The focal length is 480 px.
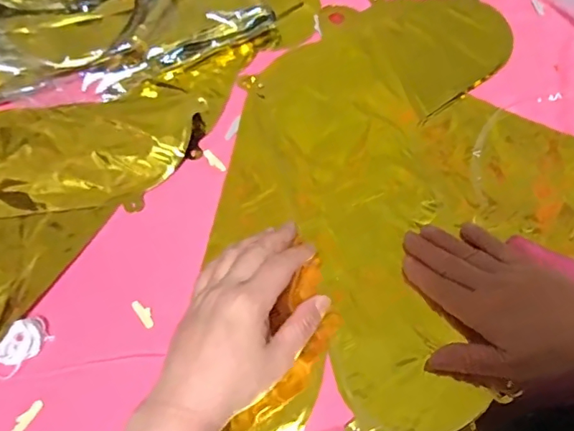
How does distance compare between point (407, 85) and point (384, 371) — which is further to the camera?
point (407, 85)

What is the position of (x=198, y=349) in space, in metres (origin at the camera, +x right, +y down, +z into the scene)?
(-0.052, 0.084, 0.308)

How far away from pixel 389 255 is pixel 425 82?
0.590ft

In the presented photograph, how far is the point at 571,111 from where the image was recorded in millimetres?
396

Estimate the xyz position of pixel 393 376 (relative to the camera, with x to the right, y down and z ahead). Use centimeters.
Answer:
(7.3, 11.1, 31.2)

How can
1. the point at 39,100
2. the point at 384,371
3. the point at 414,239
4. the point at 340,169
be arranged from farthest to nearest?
1. the point at 39,100
2. the point at 340,169
3. the point at 414,239
4. the point at 384,371

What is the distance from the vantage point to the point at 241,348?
0.996 feet

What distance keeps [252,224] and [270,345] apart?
0.129 m

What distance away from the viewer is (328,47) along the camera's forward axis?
0.484 meters

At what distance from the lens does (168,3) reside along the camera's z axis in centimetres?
52.2

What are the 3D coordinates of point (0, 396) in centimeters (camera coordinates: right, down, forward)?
(-19.5, 13.0, 37.7)

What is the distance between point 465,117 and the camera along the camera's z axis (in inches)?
16.52

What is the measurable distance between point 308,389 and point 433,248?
140 mm

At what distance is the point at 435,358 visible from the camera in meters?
0.306

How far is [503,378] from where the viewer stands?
0.290 metres

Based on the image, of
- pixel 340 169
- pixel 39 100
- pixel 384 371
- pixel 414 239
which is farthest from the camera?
pixel 39 100

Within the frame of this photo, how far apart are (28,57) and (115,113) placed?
0.296 ft

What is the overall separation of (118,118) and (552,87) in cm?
38.7

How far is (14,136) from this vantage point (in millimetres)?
486

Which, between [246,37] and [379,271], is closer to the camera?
[379,271]

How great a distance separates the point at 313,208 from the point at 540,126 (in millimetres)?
210

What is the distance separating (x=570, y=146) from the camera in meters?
0.371

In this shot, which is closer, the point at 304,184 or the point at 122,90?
the point at 304,184
